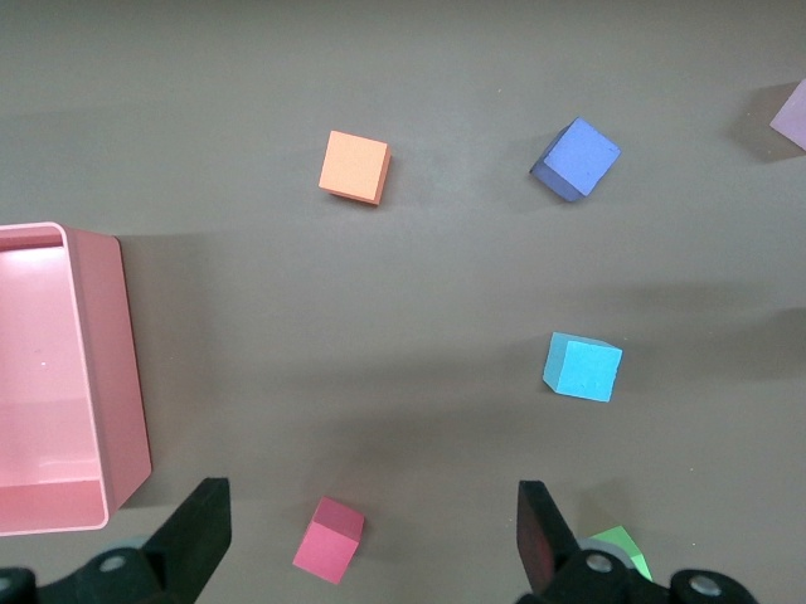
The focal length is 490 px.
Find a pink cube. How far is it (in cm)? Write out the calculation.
Position in the image: (331, 537)
Endpoints: (306, 529), (354, 552)
Span in the image = √((354 - 306)² + (552 - 529)²) = 53 px
True span ≈ 5.9 cm
Distance = focal length × true span / span in the image = 490 × 5.9 / 53 = 54.5 cm
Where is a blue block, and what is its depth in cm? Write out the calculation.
Position in the image: (577, 157)
Endpoints: (553, 189), (598, 132)
Span in the image = √((598 - 553)² + (189 - 132)²) = 73 px
True span ≈ 7.2 cm
Distance = focal length × true span / span in the image = 490 × 7.2 / 73 = 48.3 cm
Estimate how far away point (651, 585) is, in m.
0.105
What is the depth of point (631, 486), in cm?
59.6
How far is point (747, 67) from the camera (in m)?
0.541
